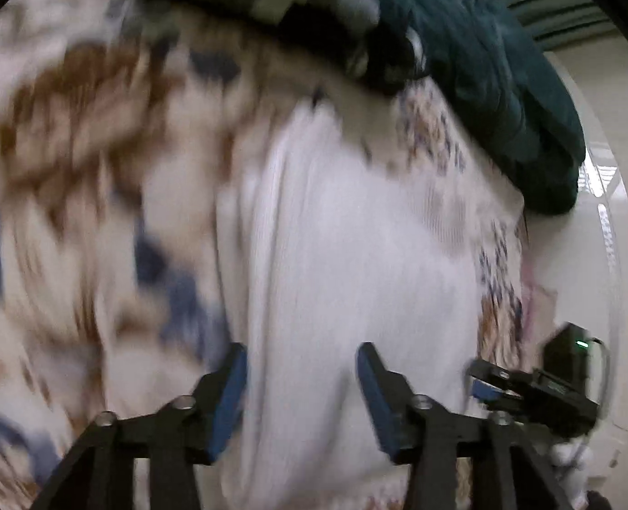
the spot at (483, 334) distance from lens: 0.418 meters
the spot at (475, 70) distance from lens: 0.410 meters
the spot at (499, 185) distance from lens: 0.562 meters
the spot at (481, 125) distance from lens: 0.459 meters
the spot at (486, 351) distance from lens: 0.430 meters
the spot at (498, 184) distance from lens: 0.560 meters
